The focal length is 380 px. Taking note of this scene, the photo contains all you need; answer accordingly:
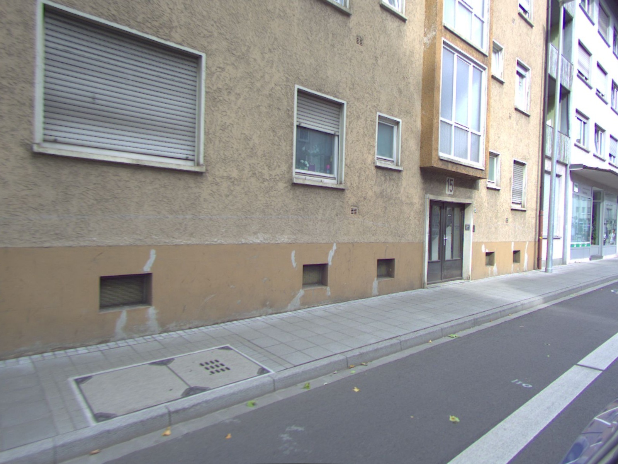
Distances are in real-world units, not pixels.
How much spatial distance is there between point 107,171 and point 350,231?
411 cm

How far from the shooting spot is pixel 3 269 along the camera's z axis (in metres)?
3.65

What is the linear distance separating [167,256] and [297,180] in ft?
7.61

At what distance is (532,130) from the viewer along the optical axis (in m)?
12.6

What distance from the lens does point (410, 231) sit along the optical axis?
8180mm

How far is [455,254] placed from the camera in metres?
10.4

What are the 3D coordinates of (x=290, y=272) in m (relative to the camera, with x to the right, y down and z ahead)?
(-0.29, 0.61, 6.04)

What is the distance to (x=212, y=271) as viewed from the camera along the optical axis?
5123 mm

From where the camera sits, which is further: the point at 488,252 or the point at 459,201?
the point at 488,252

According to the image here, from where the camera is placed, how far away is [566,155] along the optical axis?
14.9 meters

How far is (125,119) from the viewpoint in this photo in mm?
4416

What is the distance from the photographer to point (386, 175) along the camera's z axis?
762 centimetres

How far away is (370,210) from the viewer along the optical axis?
728 centimetres

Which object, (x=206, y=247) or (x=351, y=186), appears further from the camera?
(x=351, y=186)

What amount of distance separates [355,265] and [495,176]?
21.3 feet

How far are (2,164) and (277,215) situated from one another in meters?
3.35

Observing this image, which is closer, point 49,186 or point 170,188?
point 49,186

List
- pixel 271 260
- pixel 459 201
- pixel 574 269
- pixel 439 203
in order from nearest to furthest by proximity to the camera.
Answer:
1. pixel 271 260
2. pixel 439 203
3. pixel 459 201
4. pixel 574 269

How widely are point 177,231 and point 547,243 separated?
13860 millimetres

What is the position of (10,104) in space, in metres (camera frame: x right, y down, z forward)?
(-2.90, -1.19, 3.63)

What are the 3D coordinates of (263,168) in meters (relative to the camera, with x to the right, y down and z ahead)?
(-0.68, -0.90, 5.62)

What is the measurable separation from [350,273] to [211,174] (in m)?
3.14

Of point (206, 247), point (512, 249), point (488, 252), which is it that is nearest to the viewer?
point (206, 247)
